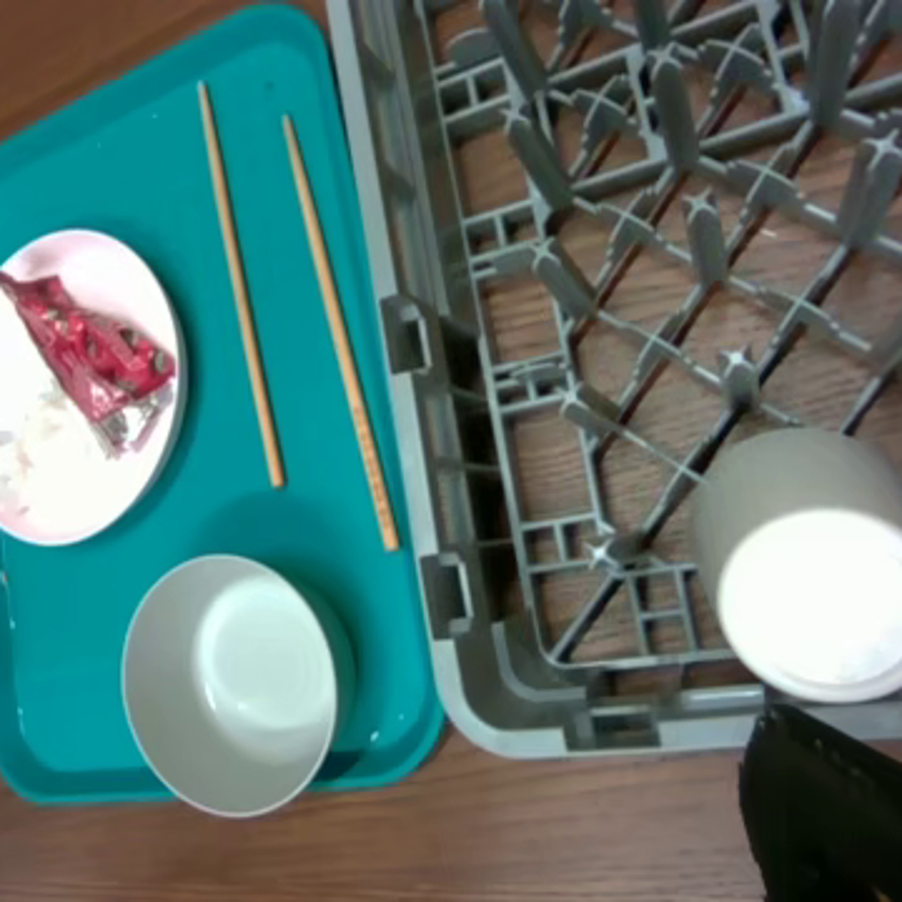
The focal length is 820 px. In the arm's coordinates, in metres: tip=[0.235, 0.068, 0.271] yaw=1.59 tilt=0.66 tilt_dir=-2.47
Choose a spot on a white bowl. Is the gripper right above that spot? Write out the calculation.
White bowl: at (234, 652)
Where the gripper would land: (628, 580)
Error right in the picture ≈ -0.200 m
Error up in the picture ≈ -0.046 m
Picture right, in the arm's axes = (cos(yaw), sin(yaw)) = (cos(1.59), sin(1.59)) = (-0.019, 1.000)
Picture up, in the arm's axes = (-sin(yaw), cos(yaw)) = (-1.000, -0.019)
Move = error right × picture right + error up × picture up = -0.200 × (-0.019, 1.000) + (-0.046) × (-1.000, -0.019) = (0.050, -0.199) m
Goal = tip + move = (0.235, 0.068) + (0.050, -0.199) = (0.285, -0.131) m
Length of the move = √(0.050² + (-0.199)²) = 0.205 m
Lined up (within 0.02 m)? 0.205 ≥ 0.02, so no
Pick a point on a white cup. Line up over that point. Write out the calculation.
White cup: at (813, 547)
Where the gripper would land: (628, 580)
Error right in the picture ≈ 0.058 m
Error up in the picture ≈ 0.019 m
Picture right, in the arm's axes = (cos(yaw), sin(yaw)) = (cos(1.59), sin(1.59)) = (-0.019, 1.000)
Picture up, in the arm's axes = (-sin(yaw), cos(yaw)) = (-1.000, -0.019)
Move = error right × picture right + error up × picture up = 0.058 × (-0.019, 1.000) + 0.019 × (-1.000, -0.019) = (-0.020, 0.058) m
Goal = tip + move = (0.235, 0.068) + (-0.020, 0.058) = (0.215, 0.126) m
Length of the move = √((-0.020)² + 0.058²) = 0.061 m
Lined up already (within 0.02 m)? 0.061 ≥ 0.02, so no
